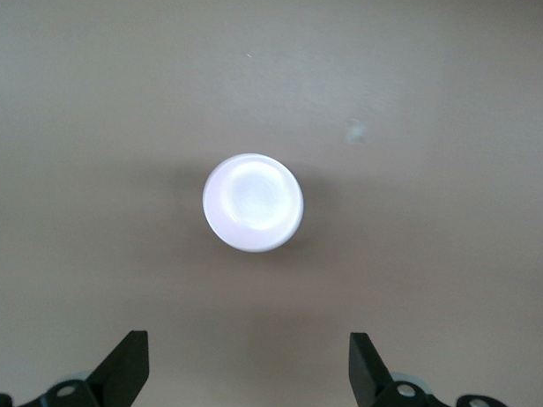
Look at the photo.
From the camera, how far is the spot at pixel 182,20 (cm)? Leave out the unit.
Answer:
41.1
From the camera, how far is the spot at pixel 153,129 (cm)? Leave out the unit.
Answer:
44.2
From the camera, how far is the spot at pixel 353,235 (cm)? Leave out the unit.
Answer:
47.0
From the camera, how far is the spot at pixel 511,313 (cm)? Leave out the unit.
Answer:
49.0
